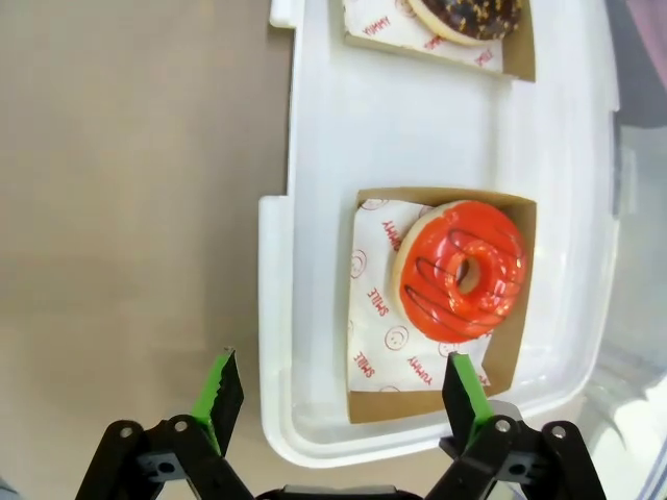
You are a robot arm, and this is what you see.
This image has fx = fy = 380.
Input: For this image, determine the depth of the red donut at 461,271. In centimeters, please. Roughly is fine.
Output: Close to 23 centimeters.
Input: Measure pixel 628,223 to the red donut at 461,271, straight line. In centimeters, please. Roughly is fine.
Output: Straight line: 20 centimeters.
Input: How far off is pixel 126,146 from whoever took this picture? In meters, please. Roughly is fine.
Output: Pixel 126,146 sits about 0.20 meters away.
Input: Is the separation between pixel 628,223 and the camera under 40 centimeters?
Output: Yep.
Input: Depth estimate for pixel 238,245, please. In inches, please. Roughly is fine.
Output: That's 9 inches.
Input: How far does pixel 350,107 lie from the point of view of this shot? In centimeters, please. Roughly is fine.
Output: Close to 22 centimeters.
